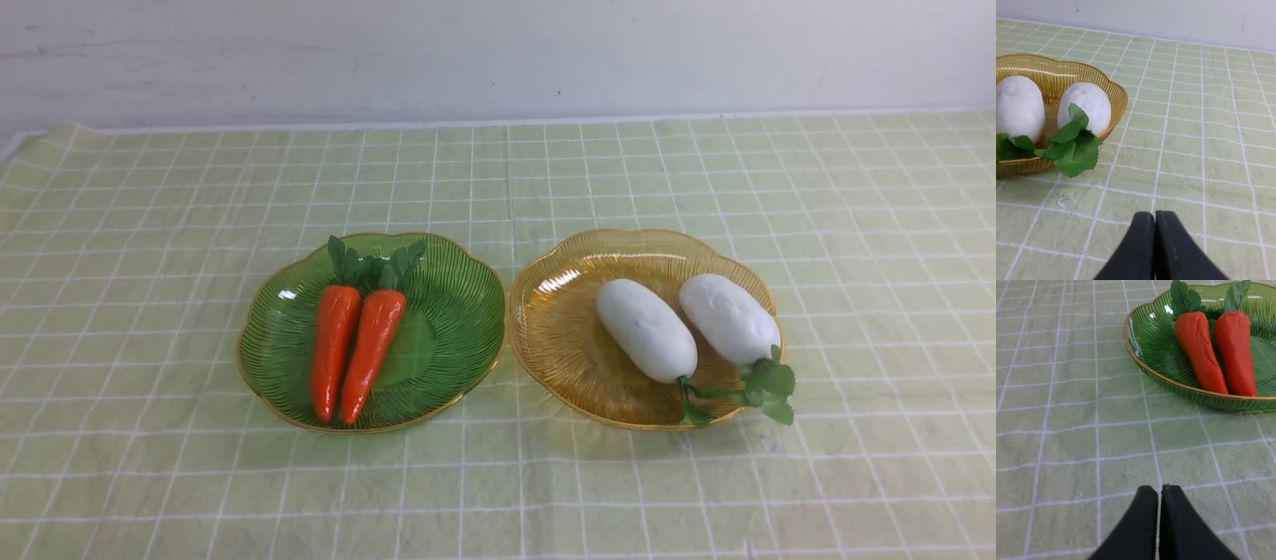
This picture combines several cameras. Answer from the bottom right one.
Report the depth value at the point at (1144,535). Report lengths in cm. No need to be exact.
8 cm.
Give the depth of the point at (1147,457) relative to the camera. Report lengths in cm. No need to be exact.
28 cm.
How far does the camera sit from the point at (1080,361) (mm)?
398 mm.
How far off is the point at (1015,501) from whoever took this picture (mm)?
259 mm.
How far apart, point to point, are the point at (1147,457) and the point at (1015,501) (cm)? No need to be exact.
10 cm.
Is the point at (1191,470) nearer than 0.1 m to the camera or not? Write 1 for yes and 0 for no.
0
